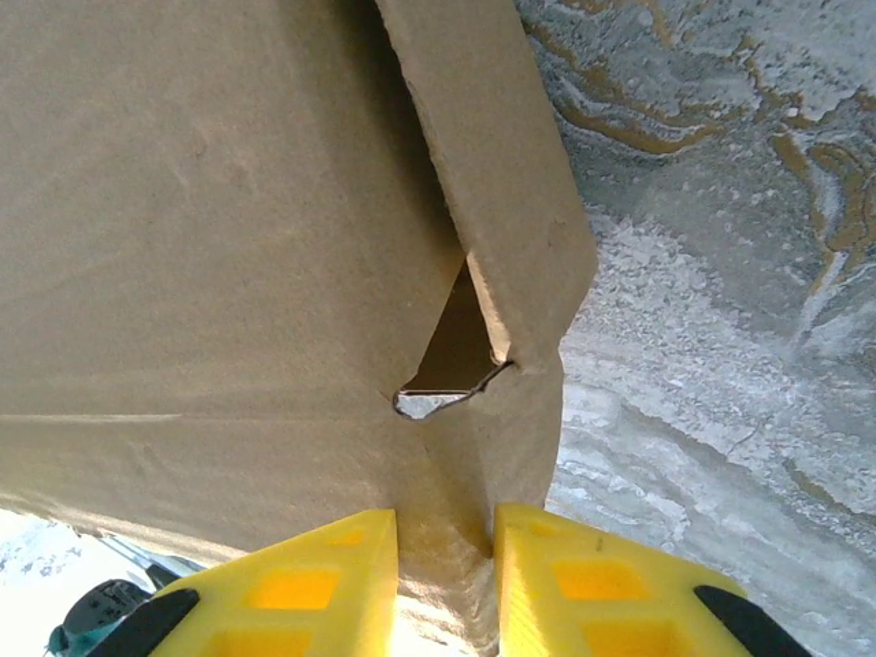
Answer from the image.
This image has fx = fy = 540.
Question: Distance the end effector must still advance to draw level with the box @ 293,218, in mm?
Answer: 16 mm more.

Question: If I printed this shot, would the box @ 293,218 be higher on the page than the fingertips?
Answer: Yes.

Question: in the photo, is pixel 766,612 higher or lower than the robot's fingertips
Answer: Pixel 766,612 is lower in the photo.

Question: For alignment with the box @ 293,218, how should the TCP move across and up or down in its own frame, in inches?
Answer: Shift 1.0 in left and 2.0 in up.

